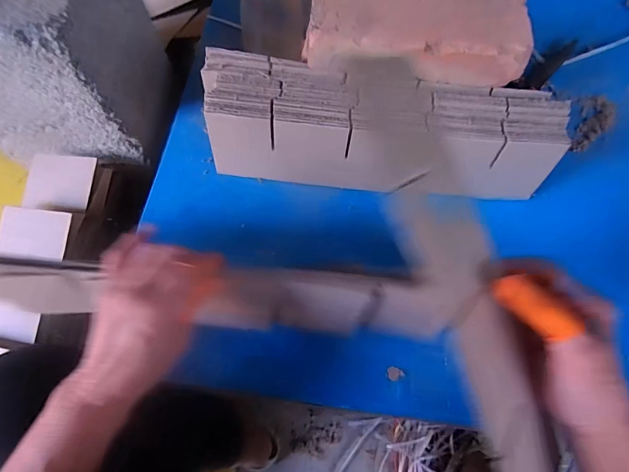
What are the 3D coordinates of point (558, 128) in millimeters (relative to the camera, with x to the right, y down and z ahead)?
(289, -128, 445)

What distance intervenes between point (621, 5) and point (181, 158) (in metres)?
0.796

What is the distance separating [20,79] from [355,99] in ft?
1.248

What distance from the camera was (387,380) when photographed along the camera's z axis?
0.422m

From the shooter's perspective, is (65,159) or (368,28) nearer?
(368,28)

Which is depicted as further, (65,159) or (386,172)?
(65,159)

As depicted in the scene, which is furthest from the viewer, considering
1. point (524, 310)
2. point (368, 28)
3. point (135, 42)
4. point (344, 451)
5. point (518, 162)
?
point (344, 451)

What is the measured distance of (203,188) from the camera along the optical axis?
0.491m

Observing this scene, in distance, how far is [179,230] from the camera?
464 mm

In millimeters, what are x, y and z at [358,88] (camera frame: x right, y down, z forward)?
(49, -167, 425)

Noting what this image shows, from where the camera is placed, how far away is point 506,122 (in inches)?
17.38

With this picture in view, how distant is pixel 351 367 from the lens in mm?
415

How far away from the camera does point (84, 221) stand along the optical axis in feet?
1.728

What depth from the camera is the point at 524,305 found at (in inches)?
9.87

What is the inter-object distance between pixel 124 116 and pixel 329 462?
0.641m

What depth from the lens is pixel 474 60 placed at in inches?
16.23

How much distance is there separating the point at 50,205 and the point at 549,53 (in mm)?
785

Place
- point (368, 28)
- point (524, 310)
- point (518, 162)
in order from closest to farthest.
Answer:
point (524, 310) → point (368, 28) → point (518, 162)

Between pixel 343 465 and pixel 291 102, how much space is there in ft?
1.983

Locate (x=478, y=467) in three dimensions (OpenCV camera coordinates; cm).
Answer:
(28.4, 39.9, 64.9)

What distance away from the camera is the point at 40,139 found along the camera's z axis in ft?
1.778

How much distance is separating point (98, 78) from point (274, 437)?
59.9 centimetres

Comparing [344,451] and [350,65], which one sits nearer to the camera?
[350,65]
